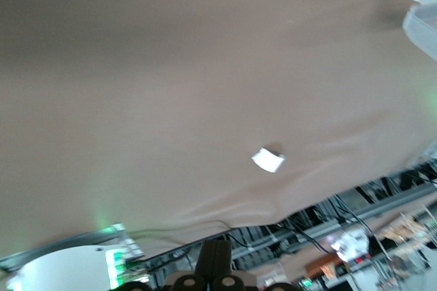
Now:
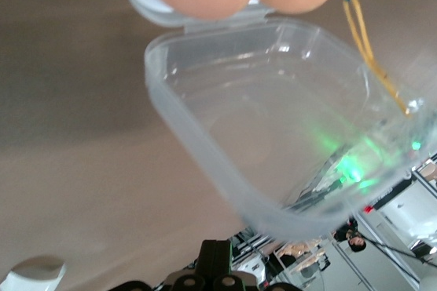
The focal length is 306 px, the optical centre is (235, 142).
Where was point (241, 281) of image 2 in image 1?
on the gripper
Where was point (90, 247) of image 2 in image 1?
[295, 147]
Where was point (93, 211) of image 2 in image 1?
[312, 117]
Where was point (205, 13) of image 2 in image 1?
out of view
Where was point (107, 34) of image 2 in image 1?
[373, 8]
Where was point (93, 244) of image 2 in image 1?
[297, 145]
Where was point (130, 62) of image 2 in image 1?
[374, 22]
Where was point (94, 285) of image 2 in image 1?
[275, 187]
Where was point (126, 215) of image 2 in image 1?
[321, 127]
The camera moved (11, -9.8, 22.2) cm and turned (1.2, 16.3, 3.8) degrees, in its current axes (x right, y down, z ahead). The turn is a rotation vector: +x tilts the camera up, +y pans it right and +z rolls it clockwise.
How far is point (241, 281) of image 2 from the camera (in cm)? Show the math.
Same point in image 1: it moves with the camera, so can't triangulate
Estimated depth: about 11.8 cm
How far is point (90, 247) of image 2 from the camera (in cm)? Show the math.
Same point in image 1: (295, 147)
Lens distortion: small
Corrected for the turn = (295, 147) rotated by (-1.2, -16.3, -3.8) degrees = (208, 152)
Parallax in x = 208 - 90 = 118 px
Pixels from centre = 208 - 235 = -27 px
Depth = (focal length * move right - pixels from centre * move ahead) / parallax = (306 * 11 - (-27) * 22.2) / 118 = (3366 - (-599.4)) / 118 = 3965.4 / 118 = 33.6 cm
